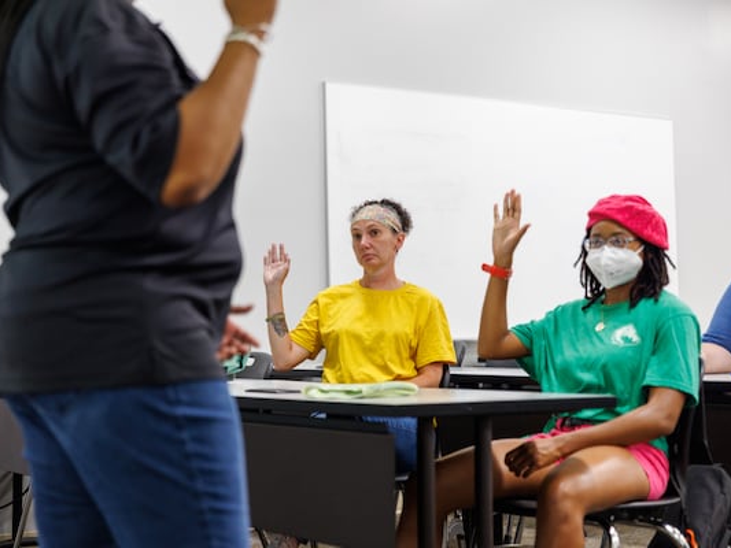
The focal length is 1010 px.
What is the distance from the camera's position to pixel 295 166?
503cm

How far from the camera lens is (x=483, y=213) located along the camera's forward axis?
18.0 ft

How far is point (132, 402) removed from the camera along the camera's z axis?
0.88 meters

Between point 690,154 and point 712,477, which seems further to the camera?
point 690,154

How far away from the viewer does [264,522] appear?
220cm

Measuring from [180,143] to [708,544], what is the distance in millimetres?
1813

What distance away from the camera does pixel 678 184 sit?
628 centimetres

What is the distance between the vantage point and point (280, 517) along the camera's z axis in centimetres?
214

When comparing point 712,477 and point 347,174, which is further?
point 347,174

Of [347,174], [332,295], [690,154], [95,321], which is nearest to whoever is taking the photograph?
[95,321]

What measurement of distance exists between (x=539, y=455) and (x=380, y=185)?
3174 mm

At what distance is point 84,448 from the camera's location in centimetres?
90

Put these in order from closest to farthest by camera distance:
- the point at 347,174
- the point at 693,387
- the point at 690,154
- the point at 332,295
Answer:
the point at 693,387, the point at 332,295, the point at 347,174, the point at 690,154

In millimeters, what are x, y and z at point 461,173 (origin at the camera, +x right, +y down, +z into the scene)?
(516, -542, 5462)

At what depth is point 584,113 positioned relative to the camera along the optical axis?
5.94 m

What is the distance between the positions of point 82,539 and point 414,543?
1400 mm

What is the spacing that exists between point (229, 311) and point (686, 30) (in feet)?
19.8

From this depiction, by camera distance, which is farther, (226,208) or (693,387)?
(693,387)

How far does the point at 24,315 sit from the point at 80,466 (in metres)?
0.15

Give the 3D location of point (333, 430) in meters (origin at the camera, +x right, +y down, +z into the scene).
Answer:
(-0.06, 0.31, 1.99)

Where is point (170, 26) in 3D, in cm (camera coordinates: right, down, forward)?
(-92, -116, 477)

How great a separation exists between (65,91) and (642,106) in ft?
18.7

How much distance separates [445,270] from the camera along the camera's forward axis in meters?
5.34
